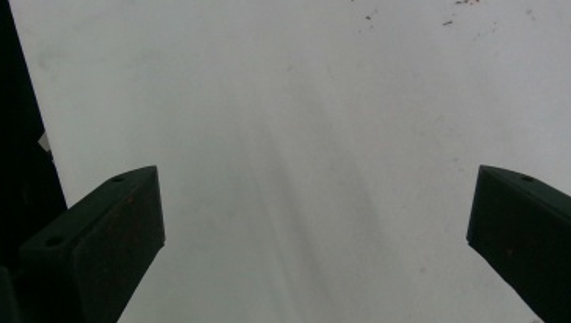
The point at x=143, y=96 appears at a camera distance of 7.3 in.
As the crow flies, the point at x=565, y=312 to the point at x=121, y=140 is 7.5 in.
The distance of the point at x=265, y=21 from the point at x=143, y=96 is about 3.1 in.
